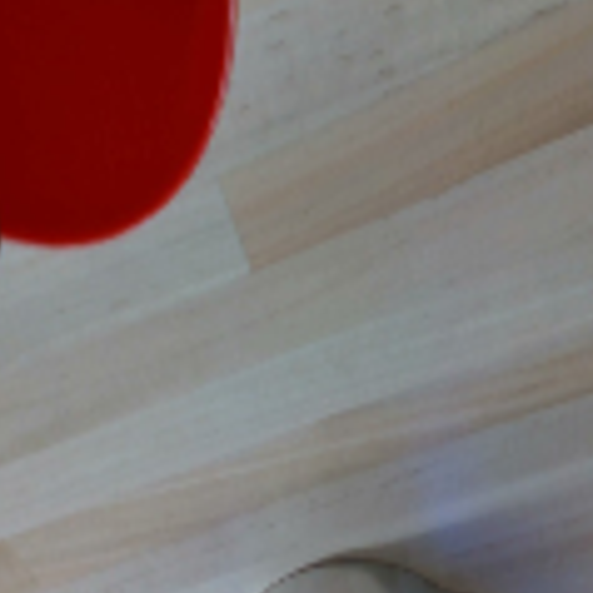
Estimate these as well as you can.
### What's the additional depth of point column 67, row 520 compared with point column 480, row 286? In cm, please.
6.8 centimeters.

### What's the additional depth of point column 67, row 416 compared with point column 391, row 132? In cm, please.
6.6 centimeters.

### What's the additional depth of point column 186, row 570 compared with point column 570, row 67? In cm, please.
13.9 centimeters.

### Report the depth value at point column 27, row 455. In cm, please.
28.4 centimeters.

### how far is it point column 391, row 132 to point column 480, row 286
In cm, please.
6.6 centimeters.

